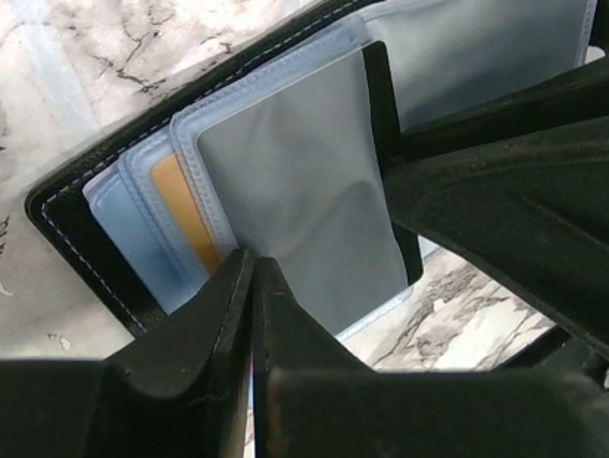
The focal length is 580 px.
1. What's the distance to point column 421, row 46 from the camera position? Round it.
~6 inches
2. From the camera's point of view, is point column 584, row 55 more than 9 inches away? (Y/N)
N
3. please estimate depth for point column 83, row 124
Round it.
~5 inches
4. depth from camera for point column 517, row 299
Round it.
~11 inches
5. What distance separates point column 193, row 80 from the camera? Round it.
~5 inches
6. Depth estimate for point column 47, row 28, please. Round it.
~4 inches
